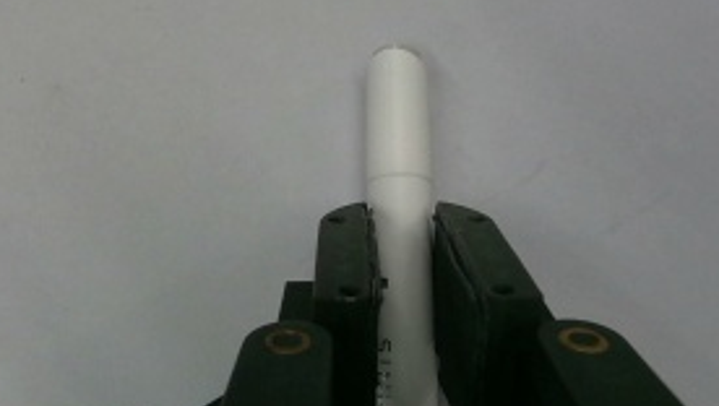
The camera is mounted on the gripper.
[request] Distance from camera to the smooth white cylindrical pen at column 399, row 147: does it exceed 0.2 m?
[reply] No
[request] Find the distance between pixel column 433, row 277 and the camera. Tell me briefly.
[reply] That's 0.088 m.
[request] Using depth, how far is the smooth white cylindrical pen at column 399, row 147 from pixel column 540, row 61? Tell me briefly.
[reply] Approximately 0.051 m.
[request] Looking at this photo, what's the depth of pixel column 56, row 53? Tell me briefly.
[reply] It's 0.128 m away.
